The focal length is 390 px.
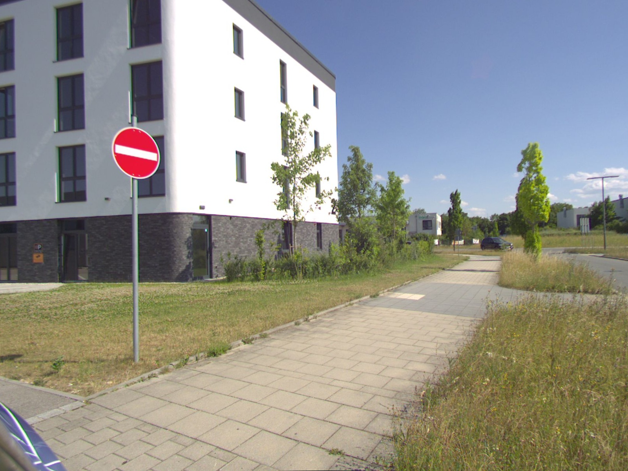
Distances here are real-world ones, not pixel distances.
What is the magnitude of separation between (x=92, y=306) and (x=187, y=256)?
7204 millimetres

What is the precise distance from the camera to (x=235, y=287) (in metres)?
12.8

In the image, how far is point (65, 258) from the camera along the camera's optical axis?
743 inches

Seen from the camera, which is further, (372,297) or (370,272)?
(370,272)

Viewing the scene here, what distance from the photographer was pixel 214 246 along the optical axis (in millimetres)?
18272

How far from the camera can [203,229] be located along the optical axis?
58.9ft

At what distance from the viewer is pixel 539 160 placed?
1817 cm

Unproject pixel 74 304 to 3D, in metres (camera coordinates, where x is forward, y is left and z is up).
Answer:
(10.39, 6.17, -1.73)

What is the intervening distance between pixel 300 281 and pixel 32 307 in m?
7.39

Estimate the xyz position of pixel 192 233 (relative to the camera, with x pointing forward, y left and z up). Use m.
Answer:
(17.10, 5.19, 0.08)

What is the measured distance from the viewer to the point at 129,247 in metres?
17.3

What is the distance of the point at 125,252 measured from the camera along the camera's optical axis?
57.0 feet

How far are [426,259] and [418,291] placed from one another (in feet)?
60.4

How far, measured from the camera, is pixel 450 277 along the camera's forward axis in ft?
51.9

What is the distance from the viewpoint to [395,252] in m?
21.9

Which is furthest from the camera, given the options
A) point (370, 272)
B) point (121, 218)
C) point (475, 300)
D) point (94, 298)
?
point (121, 218)

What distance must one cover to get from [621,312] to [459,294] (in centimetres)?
470

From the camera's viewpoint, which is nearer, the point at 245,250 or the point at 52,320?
the point at 52,320

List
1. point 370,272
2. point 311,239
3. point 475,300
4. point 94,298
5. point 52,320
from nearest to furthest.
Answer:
point 52,320
point 475,300
point 94,298
point 370,272
point 311,239

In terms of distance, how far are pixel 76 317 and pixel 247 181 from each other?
13184 mm

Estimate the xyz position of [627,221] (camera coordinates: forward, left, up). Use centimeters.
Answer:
(7334, -6093, 253)

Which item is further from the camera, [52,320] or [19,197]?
[19,197]

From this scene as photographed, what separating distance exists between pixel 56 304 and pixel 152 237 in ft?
21.2
